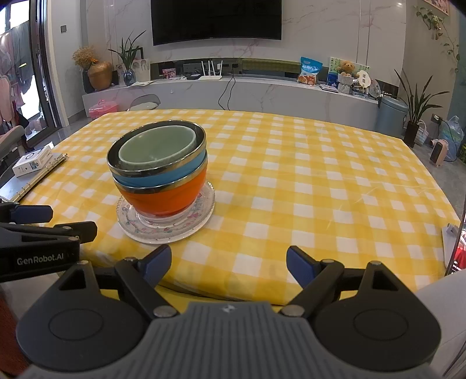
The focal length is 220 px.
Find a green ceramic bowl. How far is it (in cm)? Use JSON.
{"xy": [157, 146], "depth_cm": 26.4}
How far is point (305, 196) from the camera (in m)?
0.33
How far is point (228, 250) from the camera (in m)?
0.26
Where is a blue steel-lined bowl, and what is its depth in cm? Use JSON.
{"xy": [159, 179], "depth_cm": 22.4}
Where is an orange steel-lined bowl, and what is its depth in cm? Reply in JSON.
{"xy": [165, 203], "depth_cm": 24.8}
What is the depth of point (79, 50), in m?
1.57
